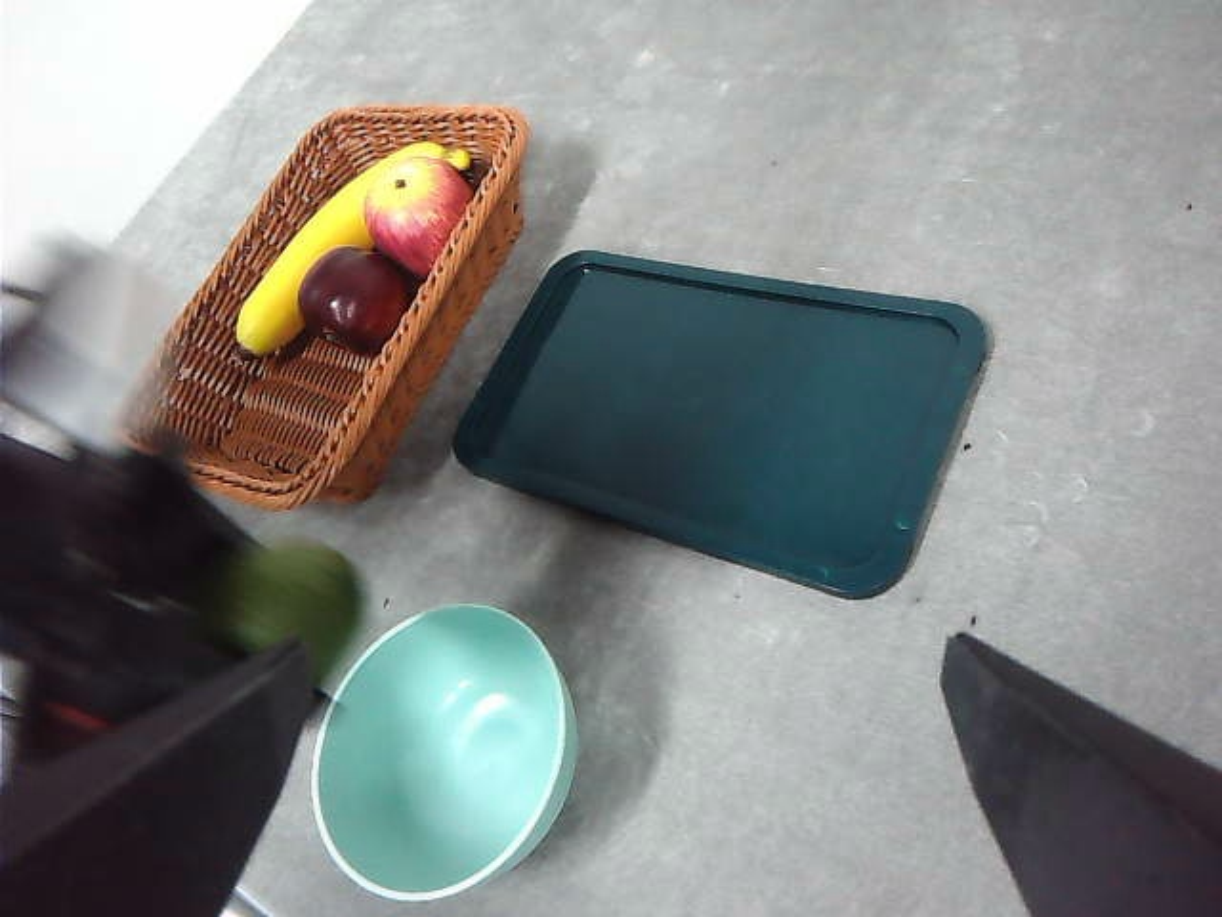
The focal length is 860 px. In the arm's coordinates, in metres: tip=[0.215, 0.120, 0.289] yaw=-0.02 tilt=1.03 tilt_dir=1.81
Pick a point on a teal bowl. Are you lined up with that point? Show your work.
Teal bowl: pixel (447, 740)
Spot straight below the gripper: (892, 908)
Gap right in the picture ≈ -0.198 m
Gap up in the picture ≈ 0.078 m
Picture right, in the arm's axes = (cos(yaw), sin(yaw)) = (cos(-0.02), sin(-0.02)) = (1.000, -0.020)
Picture up, in the arm's axes = (-sin(yaw), cos(yaw)) = (0.020, 1.000)
Move = gap right × picture right + gap up × picture up = -0.198 × (1.000, -0.020) + 0.078 × (0.020, 1.000) = (-0.196, 0.082) m
New position = tip + move = (0.215, 0.120) + (-0.196, 0.082) = (0.019, 0.202) m
Distance to move = √((-0.196)² + 0.082²) = 0.212 m
Lined up (within 0.02 m)? 0.212 ≥ 0.02, so no
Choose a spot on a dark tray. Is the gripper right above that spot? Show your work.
Dark tray: pixel (757, 421)
Spot straight below the gripper: (892, 908)
Gap right in the picture ≈ -0.029 m
Gap up in the picture ≈ 0.223 m
Picture right, in the arm's axes = (cos(yaw), sin(yaw)) = (cos(-0.02), sin(-0.02)) = (1.000, -0.020)
Picture up, in the arm's axes = (-sin(yaw), cos(yaw)) = (0.020, 1.000)
Move = gap right × picture right + gap up × picture up = -0.029 × (1.000, -0.020) + 0.223 × (0.020, 1.000) = (-0.025, 0.224) m
New position = tip + move = (0.215, 0.120) + (-0.025, 0.224) = (0.190, 0.344) m
Distance to move = √((-0.025)² + 0.224²) = 0.225 m
Lined up (within 0.02 m)? 0.225 ≥ 0.02, so no
